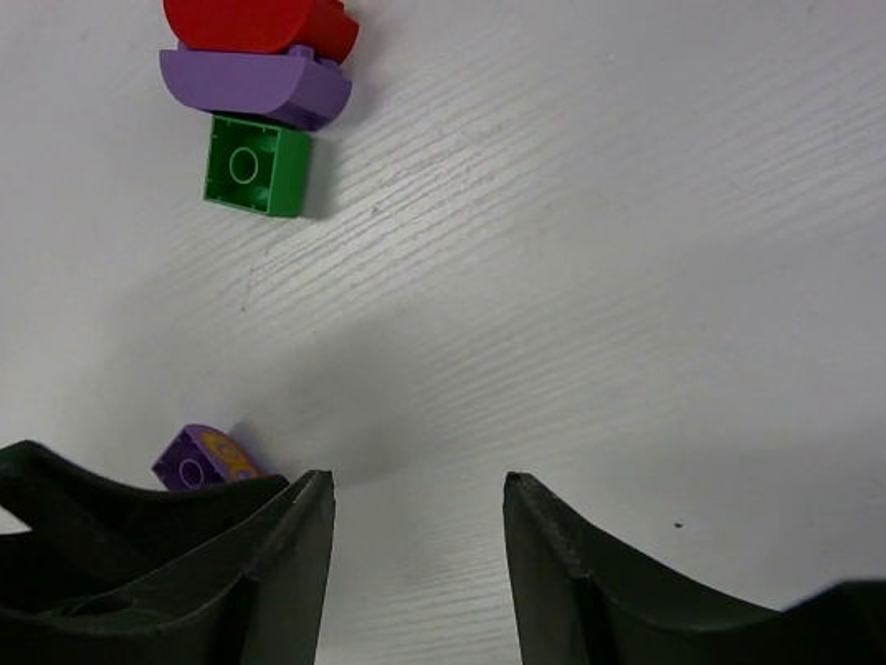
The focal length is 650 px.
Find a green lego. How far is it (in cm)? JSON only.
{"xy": [258, 161], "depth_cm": 23.8}
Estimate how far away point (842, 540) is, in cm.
20.1
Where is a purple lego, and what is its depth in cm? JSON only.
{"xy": [295, 90], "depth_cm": 21.5}
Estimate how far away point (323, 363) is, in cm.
26.5
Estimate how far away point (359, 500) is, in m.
0.271
